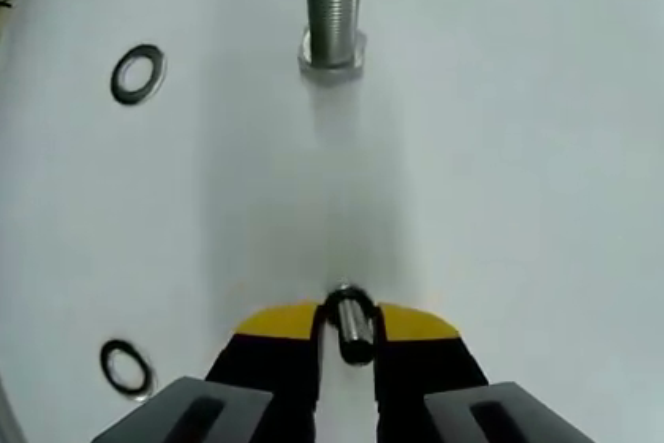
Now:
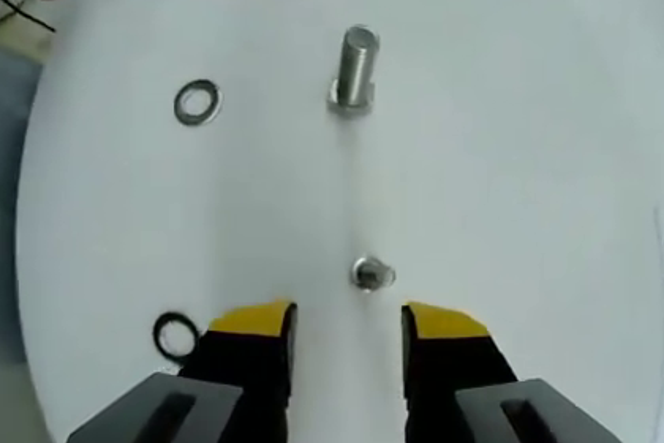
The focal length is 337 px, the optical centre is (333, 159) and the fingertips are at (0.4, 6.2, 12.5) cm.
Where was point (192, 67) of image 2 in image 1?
[143, 31]
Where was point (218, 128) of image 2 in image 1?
[166, 102]
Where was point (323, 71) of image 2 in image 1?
[297, 22]
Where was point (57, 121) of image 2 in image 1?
[11, 105]
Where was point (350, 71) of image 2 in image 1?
[324, 16]
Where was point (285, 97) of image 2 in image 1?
[247, 58]
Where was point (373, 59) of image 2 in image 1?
out of view
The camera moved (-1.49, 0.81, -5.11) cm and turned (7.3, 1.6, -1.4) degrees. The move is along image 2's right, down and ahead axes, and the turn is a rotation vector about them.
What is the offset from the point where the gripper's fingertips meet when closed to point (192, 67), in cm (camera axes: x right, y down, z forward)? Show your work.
Match in image 1: (143, 31)
Lens distortion: too large to triangulate
Depth by eye ≈ 22.3 cm
Right of the camera ≈ -10.3 cm
Down from the camera ≈ -6.7 cm
From the fingertips = (right, down, depth) - fingertips = (-10.3, -6.7, 22.3) - (0.4, 6.2, 12.5) = (-10.7, -12.9, 9.8) cm
Would the fingertips close on that exact spot? no
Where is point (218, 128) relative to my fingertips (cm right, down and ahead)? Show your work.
Match in image 1: (166, 102)
Lens distortion: too large to triangulate
Depth by eye ≈ 20.9 cm
Right of the camera ≈ -7.5 cm
Down from the camera ≈ -2.0 cm
From the fingertips = (right, down, depth) - fingertips = (-7.5, -2.0, 20.9) - (0.4, 6.2, 12.5) = (-7.9, -8.2, 8.4) cm
Would the fingertips close on that exact spot? no
